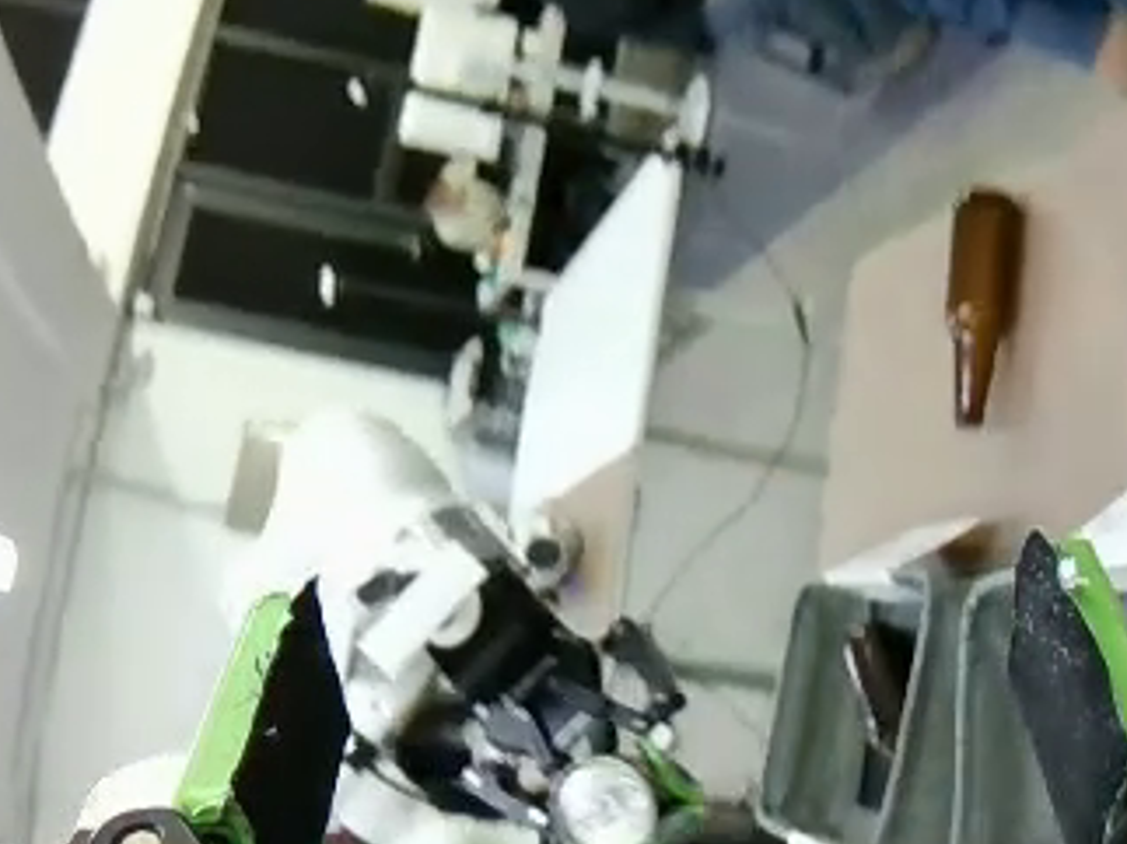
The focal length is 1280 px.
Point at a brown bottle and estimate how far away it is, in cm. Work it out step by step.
Pixel: (988, 218)
Endpoints: (973, 426), (990, 192)
Span in the image = sqrt((990 - 973)^2 + (426 - 192)^2) = 235 px
Real span: about 19.2 cm
Depth = focal length * real span / span in the image = 1280 * 19.2 / 235 = 104.6 cm
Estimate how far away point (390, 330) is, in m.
5.966
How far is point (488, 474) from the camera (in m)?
5.516
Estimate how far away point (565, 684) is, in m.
0.691
